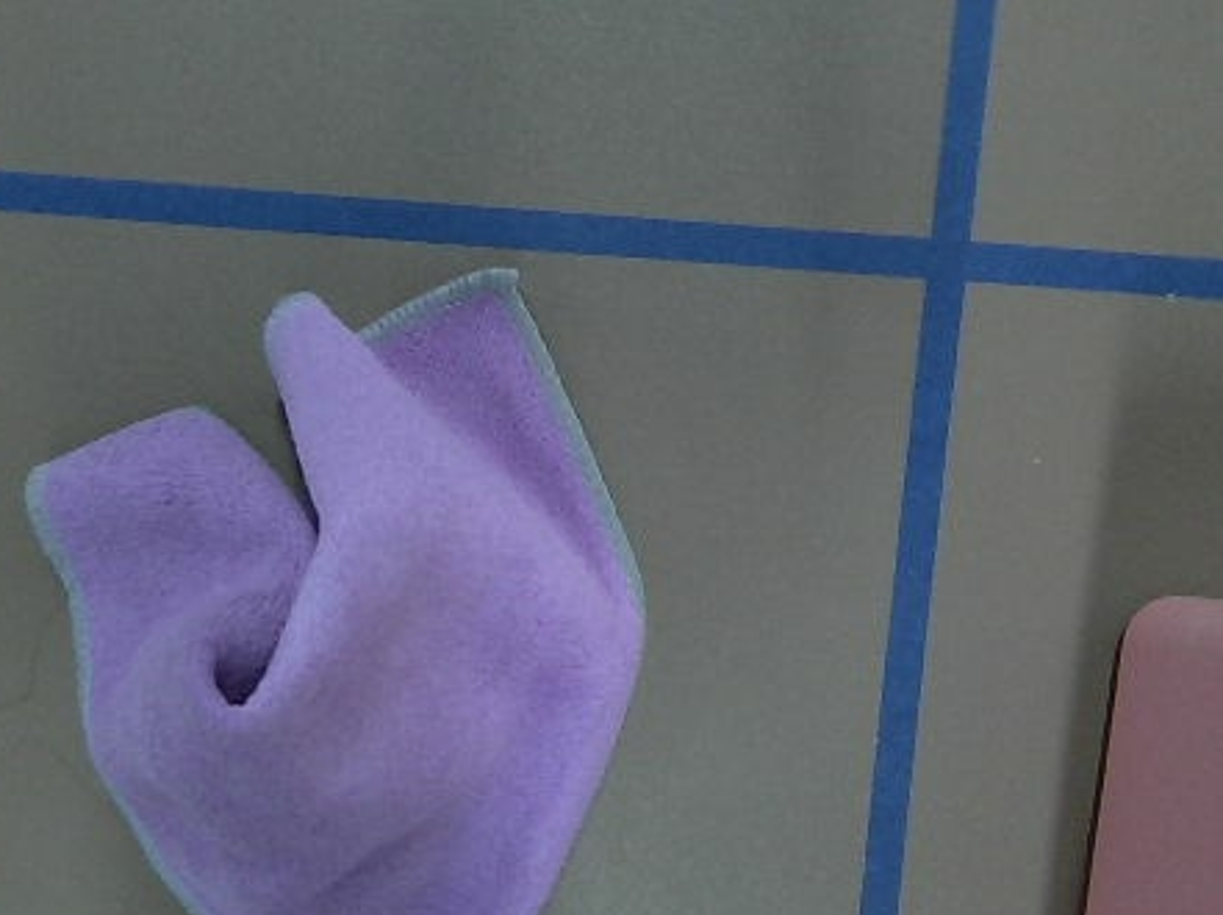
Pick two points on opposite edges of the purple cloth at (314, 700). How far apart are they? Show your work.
Actual size ≈ 14.6 cm
Opposite edges: (112, 787), (634, 564)
Size in pixels = √((634 - 112)² + (787 - 564)²) = 568 px
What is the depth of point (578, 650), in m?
0.309
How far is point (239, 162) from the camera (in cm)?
33.0
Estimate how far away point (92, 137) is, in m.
0.330
